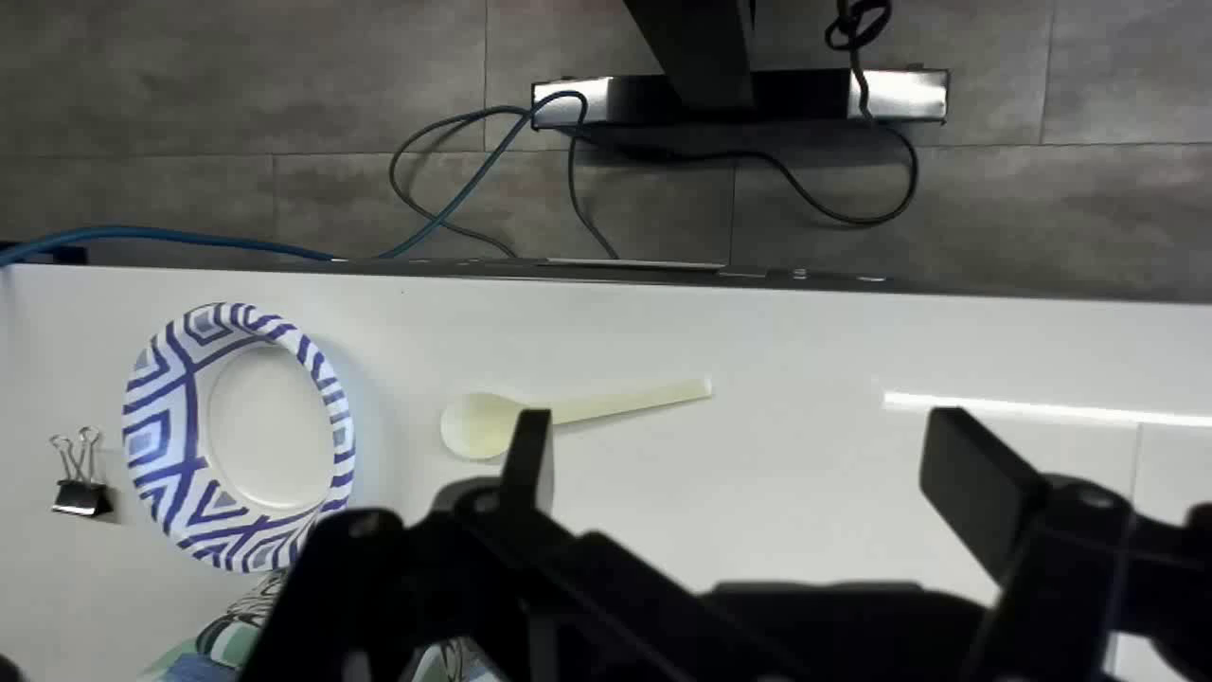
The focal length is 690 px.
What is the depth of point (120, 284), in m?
0.435
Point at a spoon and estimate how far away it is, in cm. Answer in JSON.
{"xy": [481, 415], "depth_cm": 37.2}
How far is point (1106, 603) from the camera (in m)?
0.085
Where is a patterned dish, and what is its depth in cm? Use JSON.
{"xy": [241, 536], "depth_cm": 40.0}
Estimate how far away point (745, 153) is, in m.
1.138
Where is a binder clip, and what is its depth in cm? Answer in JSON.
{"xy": [81, 498], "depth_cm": 44.7}
